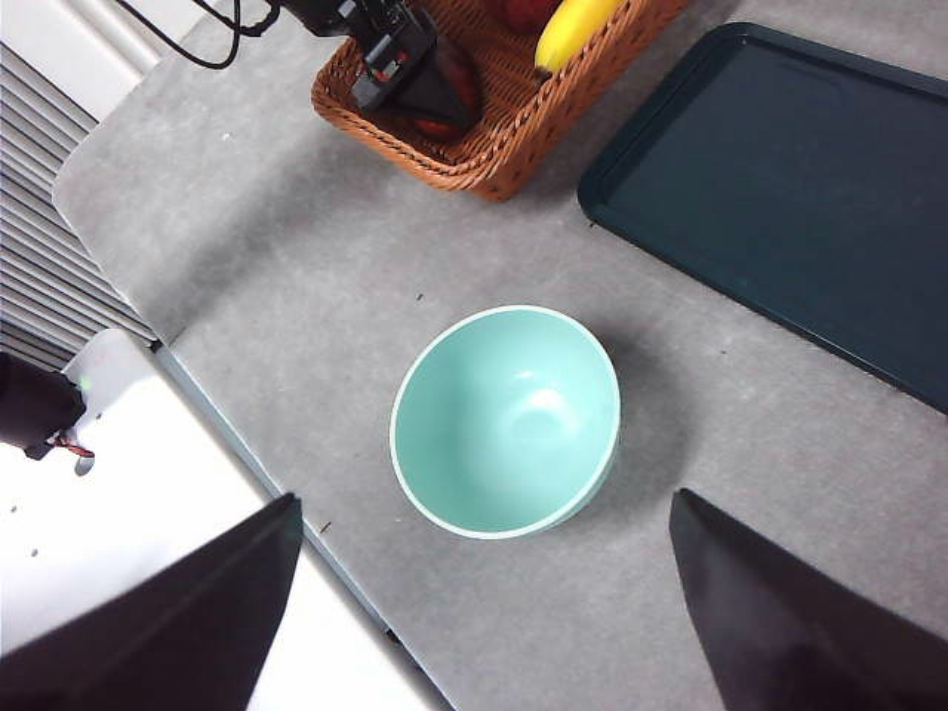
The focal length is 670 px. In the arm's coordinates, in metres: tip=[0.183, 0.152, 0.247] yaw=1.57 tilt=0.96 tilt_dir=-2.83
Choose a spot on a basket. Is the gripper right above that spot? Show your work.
Basket: pixel (488, 104)
Going straight down, the gripper lands at: (684, 649)
Offset right in the picture ~ -0.082 m
Offset up in the picture ~ 0.363 m
Picture right, in the arm's axes = (cos(yaw), sin(yaw)) = (cos(1.57), sin(1.57)) = (0.001, 1.000)
Picture up, in the arm's axes = (-sin(yaw), cos(yaw)) = (-1.000, 0.001)
Move = offset right * picture right + offset up * picture up = -0.082 * (0.001, 1.000) + 0.363 * (-1.000, 0.001) = (-0.363, -0.082) m
Target = tip + move = (0.183, 0.152) + (-0.363, -0.082) = (-0.180, 0.070) m
Distance to move = sqrt((-0.363)**2 + (-0.082)**2) = 0.372 m
Lined up (within 0.02 m)? 0.372 >= 0.02, so no
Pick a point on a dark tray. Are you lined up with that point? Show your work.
Dark tray: pixel (799, 194)
Going straight down, the gripper lands at: (684, 649)
Offset right in the picture ~ 0.096 m
Offset up in the picture ~ 0.225 m
Picture right, in the arm's axes = (cos(yaw), sin(yaw)) = (cos(1.57), sin(1.57)) = (0.001, 1.000)
Picture up, in the arm's axes = (-sin(yaw), cos(yaw)) = (-1.000, 0.001)
Move = offset right * picture right + offset up * picture up = 0.096 * (0.001, 1.000) + 0.225 * (-1.000, 0.001) = (-0.225, 0.096) m
Target = tip + move = (0.183, 0.152) + (-0.225, 0.096) = (-0.042, 0.248) m
Distance to move = sqrt((-0.225)**2 + 0.096**2) = 0.245 m
Lined up (within 0.02 m)? 0.245 >= 0.02, so no
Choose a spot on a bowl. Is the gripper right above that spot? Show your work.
Bowl: pixel (505, 422)
Going straight down, the gripper lands at: (684, 649)
Offset right in the picture ~ -0.076 m
Offset up in the picture ~ 0.116 m
Picture right, in the arm's axes = (cos(yaw), sin(yaw)) = (cos(1.57), sin(1.57)) = (0.001, 1.000)
Picture up, in the arm's axes = (-sin(yaw), cos(yaw)) = (-1.000, 0.001)
Move = offset right * picture right + offset up * picture up = -0.076 * (0.001, 1.000) + 0.116 * (-1.000, 0.001) = (-0.116, -0.076) m
Target = tip + move = (0.183, 0.152) + (-0.116, -0.076) = (0.067, 0.076) m
Distance to move = sqrt((-0.116)**2 + (-0.076)**2) = 0.139 m
Lined up (within 0.02 m)? 0.139 >= 0.02, so no
